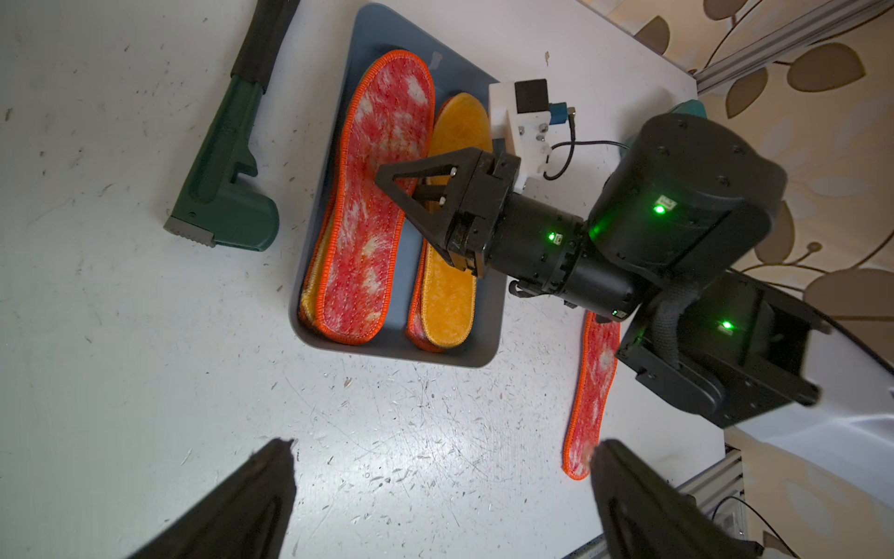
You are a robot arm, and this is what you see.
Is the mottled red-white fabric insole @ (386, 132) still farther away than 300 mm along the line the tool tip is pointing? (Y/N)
N.
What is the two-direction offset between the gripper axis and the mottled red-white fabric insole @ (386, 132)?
51 mm left and 71 mm up.
